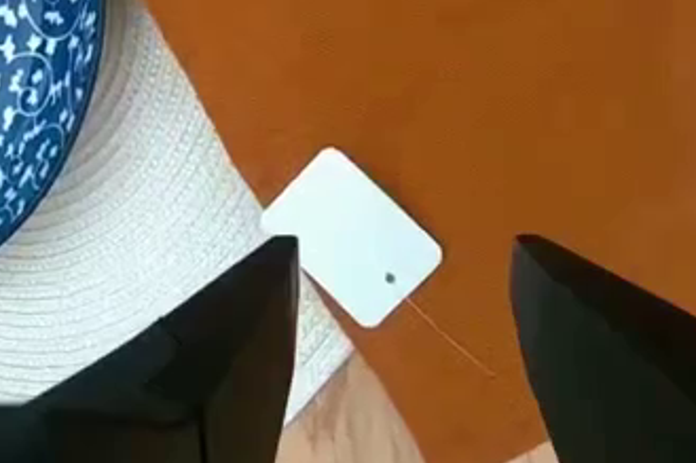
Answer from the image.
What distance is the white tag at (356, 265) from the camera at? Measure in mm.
217 mm
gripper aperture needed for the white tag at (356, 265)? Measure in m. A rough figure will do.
0.05 m
